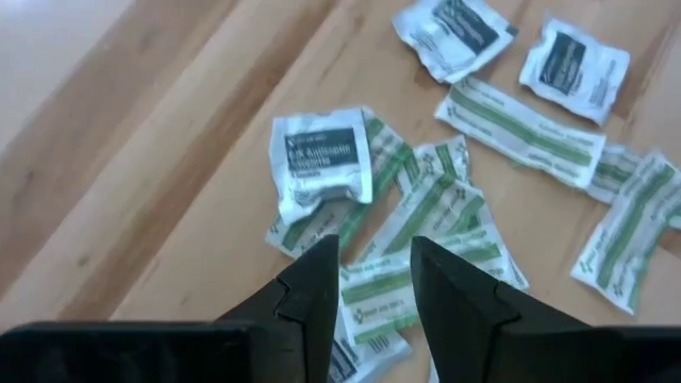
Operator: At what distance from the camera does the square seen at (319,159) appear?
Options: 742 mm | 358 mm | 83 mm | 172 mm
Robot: 172 mm
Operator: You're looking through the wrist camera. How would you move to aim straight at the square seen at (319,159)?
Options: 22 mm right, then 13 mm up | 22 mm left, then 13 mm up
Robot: 22 mm left, then 13 mm up
